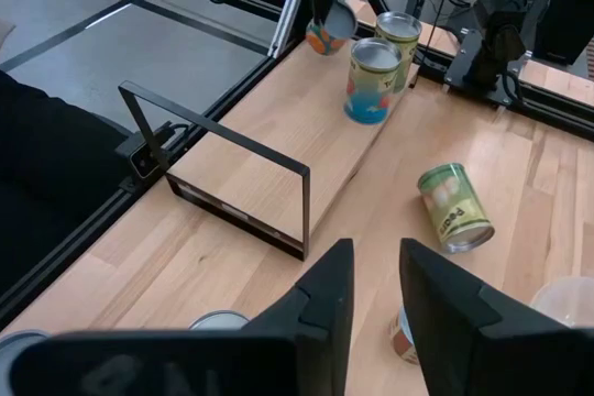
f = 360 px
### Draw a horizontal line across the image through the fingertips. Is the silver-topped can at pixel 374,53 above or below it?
above

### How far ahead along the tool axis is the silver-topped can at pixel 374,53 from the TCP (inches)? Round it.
16 inches

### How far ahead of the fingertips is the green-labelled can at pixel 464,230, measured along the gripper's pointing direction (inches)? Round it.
11 inches

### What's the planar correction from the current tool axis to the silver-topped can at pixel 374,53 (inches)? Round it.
1 inch to the right / 3 inches up

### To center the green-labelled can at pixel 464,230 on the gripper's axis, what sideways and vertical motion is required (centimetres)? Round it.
13 centimetres to the right / 13 centimetres down

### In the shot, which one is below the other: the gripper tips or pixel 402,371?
pixel 402,371

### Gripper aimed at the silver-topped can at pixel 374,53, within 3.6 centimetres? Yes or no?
no

